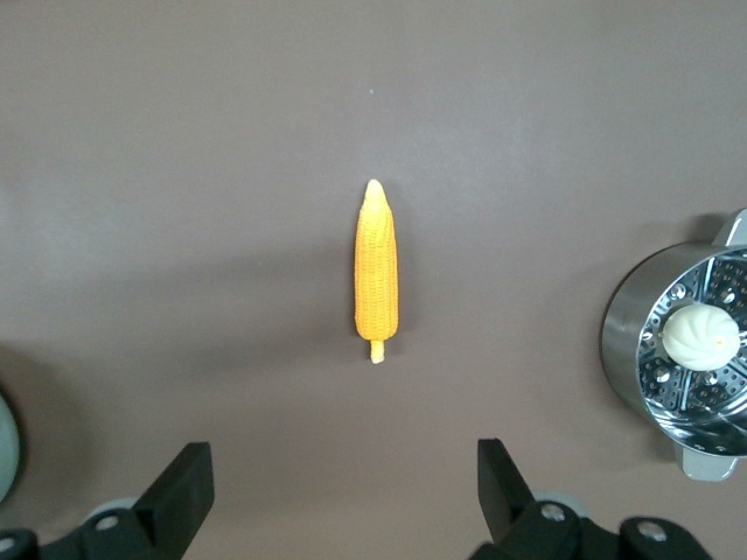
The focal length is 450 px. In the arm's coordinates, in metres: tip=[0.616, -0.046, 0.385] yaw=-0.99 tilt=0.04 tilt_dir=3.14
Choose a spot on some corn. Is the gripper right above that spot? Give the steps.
Corn: pixel (377, 288)
Where the gripper would land: (369, 290)
Offset right in the image ≈ 0.009 m
Offset up in the image ≈ 0.003 m
Image right, in the arm's axes = (cos(yaw), sin(yaw)) = (cos(-0.99), sin(-0.99)) = (0.549, -0.836)
Image up, in the arm's axes = (-sin(yaw), cos(yaw)) = (0.836, 0.549)
Move = offset right × image right + offset up × image up = 0.009 × (0.549, -0.836) + 0.003 × (0.836, 0.549) = (0.007, -0.006) m
Target = tip + move = (0.616, -0.046) + (0.007, -0.006) = (0.623, -0.052) m
Length of the move = √(0.007² + (-0.006)²) = 0.009 m
Lined up (within 0.02 m)? 0.009 < 0.02, so yes
